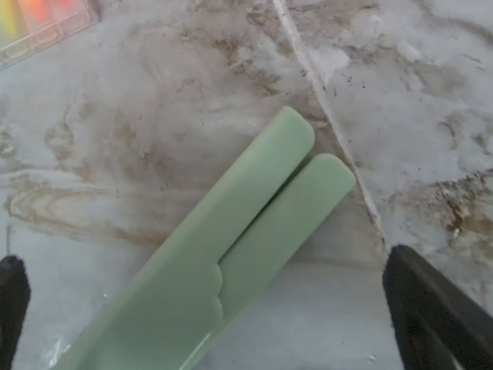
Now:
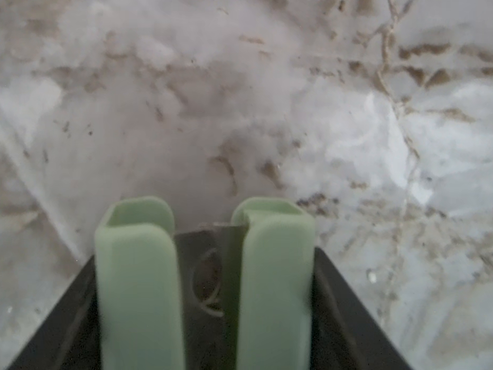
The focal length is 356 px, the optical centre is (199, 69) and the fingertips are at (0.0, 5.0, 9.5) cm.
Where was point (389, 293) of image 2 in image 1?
out of view
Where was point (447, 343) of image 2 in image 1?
out of view
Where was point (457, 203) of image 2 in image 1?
out of view
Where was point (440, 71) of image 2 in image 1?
out of view
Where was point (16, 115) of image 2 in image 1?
[321, 65]
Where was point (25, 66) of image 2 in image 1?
[329, 40]
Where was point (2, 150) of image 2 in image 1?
[310, 82]
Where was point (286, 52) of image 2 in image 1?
out of view
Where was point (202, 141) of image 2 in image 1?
[435, 110]
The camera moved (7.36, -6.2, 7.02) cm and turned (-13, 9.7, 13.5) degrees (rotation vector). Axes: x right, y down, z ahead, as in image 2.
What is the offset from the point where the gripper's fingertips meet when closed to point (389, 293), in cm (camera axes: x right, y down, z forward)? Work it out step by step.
Same point in image 1: out of view, so can't triangulate
Depth: about 10.3 cm
Right of the camera: about 5.5 cm
Down from the camera: about 6.1 cm
Offset = (right, down, depth) - fingertips = (5.5, 6.1, 10.3) - (0.0, 5.0, 9.5) = (5.5, 1.1, 0.8) cm
Would the fingertips close on that exact spot? no
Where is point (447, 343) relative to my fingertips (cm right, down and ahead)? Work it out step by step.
Same point in image 1: out of view, so can't triangulate
Depth: about 10.3 cm
Right of the camera: about 7.2 cm
Down from the camera: about 7.4 cm
Offset = (right, down, depth) - fingertips = (7.2, 7.4, 10.3) - (0.0, 5.0, 9.5) = (7.2, 2.4, 0.8) cm
Would the fingertips close on that exact spot? no
